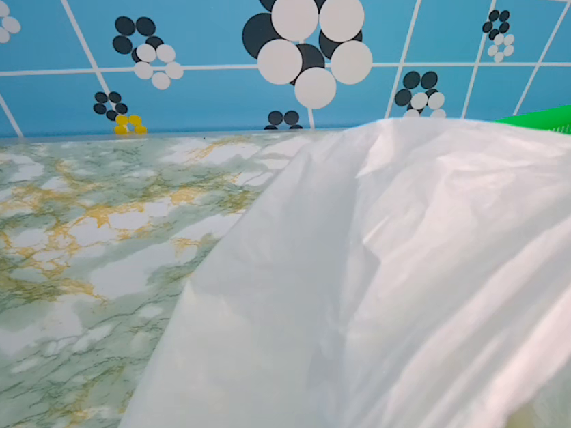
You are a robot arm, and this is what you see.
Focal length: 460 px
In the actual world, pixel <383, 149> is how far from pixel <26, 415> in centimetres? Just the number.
33.9
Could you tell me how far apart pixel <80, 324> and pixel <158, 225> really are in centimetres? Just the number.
11.4
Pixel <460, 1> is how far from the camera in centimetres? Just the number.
54.0
